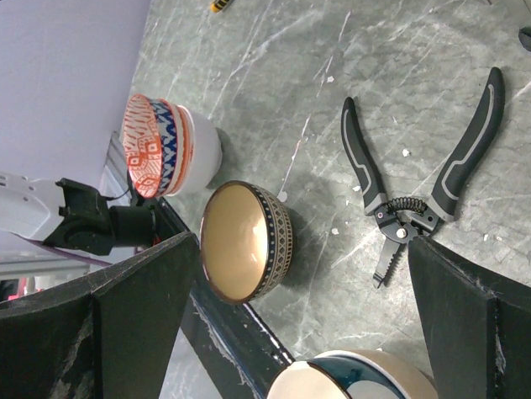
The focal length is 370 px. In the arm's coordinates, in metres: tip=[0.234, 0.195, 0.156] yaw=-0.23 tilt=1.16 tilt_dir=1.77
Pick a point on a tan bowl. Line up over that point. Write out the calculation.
Tan bowl: pixel (244, 232)
Spot straight below the gripper: (456, 240)
Error right in the image ~ -0.211 m
Error up in the image ~ 0.008 m
Image right, in the arm's axes = (cos(yaw), sin(yaw)) = (cos(-0.23), sin(-0.23)) = (0.974, -0.228)
Image up, in the arm's axes = (-sin(yaw), cos(yaw)) = (0.228, 0.974)
Move = error right * image right + error up * image up = -0.211 * (0.974, -0.228) + 0.008 * (0.228, 0.974) = (-0.204, 0.056) m
Goal = tip + move = (0.234, 0.195) + (-0.204, 0.056) = (0.030, 0.251) m
Distance to move = sqrt((-0.204)**2 + 0.056**2) = 0.212 m
Lined up before the move (within 0.02 m)? 0.212 >= 0.02, so no
